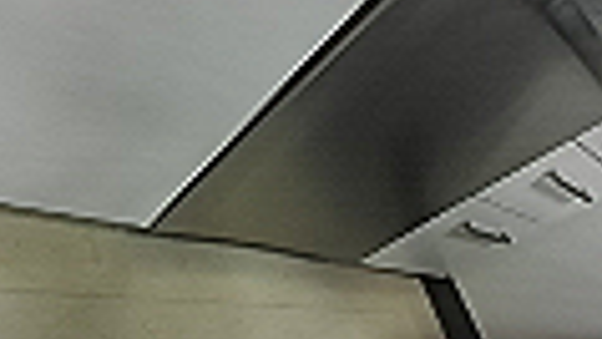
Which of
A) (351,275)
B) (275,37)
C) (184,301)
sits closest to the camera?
(275,37)

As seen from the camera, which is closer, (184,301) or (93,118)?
(93,118)

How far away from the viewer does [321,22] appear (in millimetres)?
559

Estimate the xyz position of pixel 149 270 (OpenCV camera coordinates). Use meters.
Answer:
(-0.305, 0.203, 0.901)

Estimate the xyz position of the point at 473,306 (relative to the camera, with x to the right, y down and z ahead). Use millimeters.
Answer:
(564, 452, 1540)

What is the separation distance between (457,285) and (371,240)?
0.60 metres

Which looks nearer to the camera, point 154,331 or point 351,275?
point 154,331

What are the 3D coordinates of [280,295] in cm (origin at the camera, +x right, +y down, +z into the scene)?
(-5.1, 31.1, 112.0)

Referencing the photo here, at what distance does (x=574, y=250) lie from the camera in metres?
1.37

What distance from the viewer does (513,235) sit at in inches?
55.12

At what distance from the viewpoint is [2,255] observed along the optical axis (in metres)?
0.73

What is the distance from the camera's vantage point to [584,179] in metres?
1.19

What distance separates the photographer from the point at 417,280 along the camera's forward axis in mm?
1644

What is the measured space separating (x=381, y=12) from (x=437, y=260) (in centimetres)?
105.0

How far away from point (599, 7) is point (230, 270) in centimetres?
82.4

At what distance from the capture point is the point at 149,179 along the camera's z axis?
727 millimetres

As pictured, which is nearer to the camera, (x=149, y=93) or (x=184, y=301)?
(x=149, y=93)

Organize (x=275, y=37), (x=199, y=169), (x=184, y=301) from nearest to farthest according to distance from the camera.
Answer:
(x=275, y=37) → (x=199, y=169) → (x=184, y=301)

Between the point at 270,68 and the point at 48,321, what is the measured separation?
1.794ft

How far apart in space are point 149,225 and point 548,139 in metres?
0.79

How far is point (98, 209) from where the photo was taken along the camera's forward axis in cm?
75.8

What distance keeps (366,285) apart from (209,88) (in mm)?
976

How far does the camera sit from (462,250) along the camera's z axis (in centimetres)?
141.3
